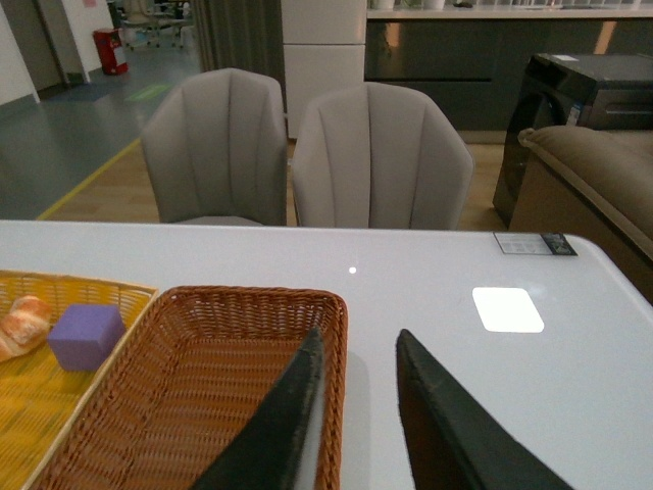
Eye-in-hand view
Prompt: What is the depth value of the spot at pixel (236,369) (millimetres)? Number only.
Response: 505

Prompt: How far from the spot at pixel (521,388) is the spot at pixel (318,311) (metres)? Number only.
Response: 0.274

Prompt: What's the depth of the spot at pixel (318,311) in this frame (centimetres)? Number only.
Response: 53.4

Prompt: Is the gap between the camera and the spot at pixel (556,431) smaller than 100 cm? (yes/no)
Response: Yes.

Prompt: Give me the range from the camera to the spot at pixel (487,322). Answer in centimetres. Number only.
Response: 61.1

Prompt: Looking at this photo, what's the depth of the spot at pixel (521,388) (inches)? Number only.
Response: 20.0

